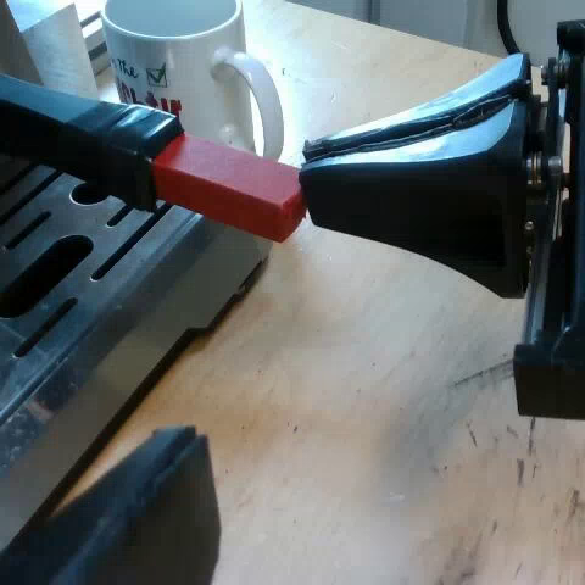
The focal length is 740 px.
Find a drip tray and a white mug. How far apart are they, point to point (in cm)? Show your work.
Drip tray: pixel (106, 283), depth ≈ 33.1 cm
White mug: pixel (177, 51), depth ≈ 41.7 cm
Gap across the image ≈ 13.3 cm
Depth gap = 41.7 − 33.1 = 8.6 cm
Distance = √(gap across the image² + depth gap²) = √(13.3² + 8.6²) = 15.8 cm
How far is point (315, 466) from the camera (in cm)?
34.0
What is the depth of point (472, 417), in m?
0.365
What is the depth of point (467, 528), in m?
0.325
